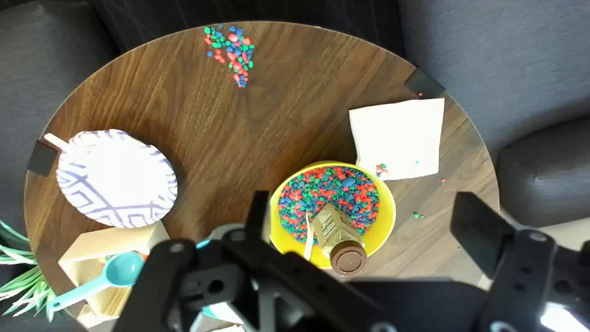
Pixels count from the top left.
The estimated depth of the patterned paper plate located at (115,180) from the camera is 48.2 cm.
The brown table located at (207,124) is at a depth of 45.4 cm.
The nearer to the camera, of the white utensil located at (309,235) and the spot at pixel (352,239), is the spot at pixel (352,239).
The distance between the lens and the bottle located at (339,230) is 42.0 cm.
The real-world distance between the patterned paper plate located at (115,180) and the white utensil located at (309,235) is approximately 28.8 cm.
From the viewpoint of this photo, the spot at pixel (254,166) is 48.8 cm away.
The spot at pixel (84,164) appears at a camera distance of 46.0 cm.
